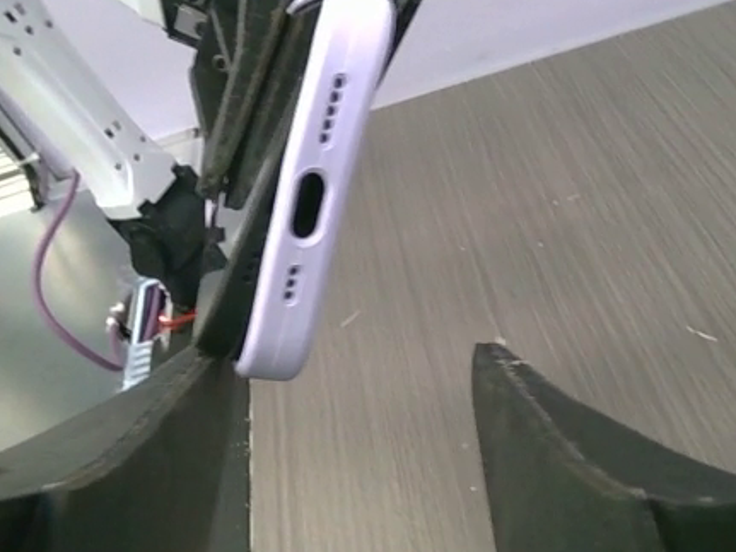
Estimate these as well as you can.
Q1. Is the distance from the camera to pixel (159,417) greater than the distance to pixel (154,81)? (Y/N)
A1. N

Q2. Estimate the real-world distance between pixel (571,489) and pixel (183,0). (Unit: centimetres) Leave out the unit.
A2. 32.0

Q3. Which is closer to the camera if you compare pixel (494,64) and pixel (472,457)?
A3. pixel (472,457)

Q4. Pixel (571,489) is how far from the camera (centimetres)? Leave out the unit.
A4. 8.0

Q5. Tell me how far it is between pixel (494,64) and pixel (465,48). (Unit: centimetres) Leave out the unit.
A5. 4.4

